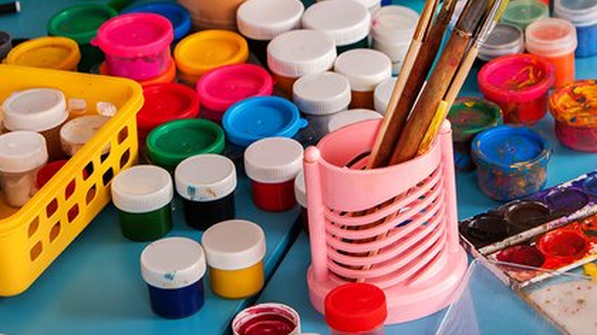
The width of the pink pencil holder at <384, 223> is 89 millimetres.
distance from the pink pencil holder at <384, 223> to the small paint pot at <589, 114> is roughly 170 millimetres
